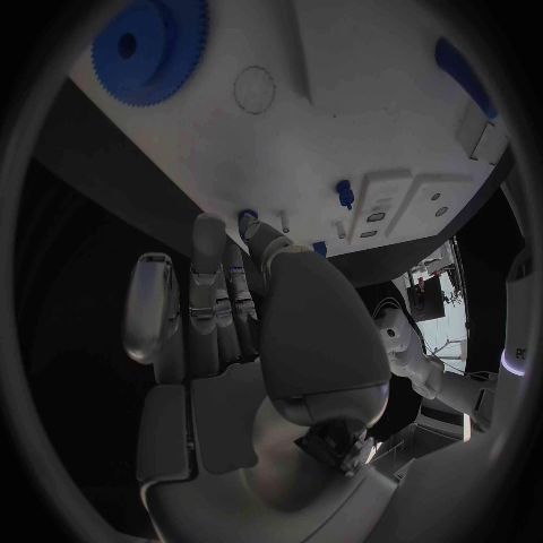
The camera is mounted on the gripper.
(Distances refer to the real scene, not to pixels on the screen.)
Straight-line distance, pixel <191, 208> to pixel <257, 110>: 106 mm.
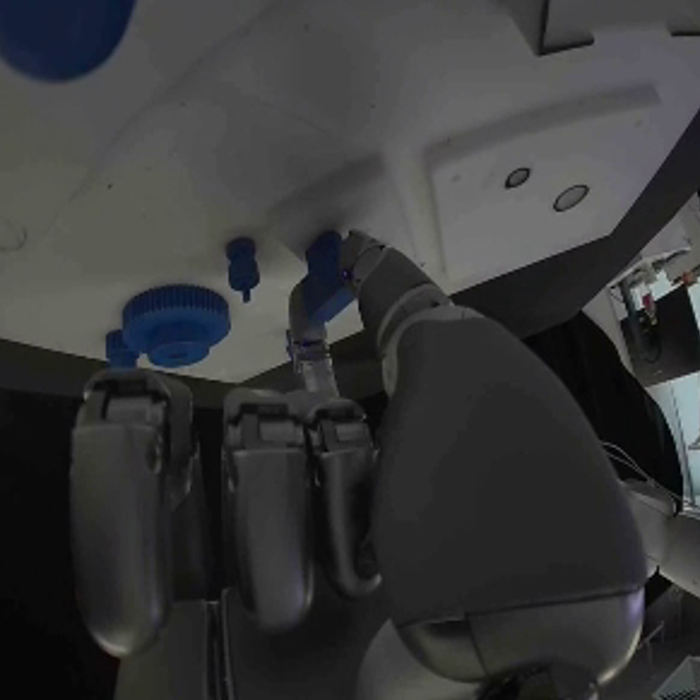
Straight-line distance, the small blue peg @ <323, 275> to pixel <376, 95>: 65 mm.
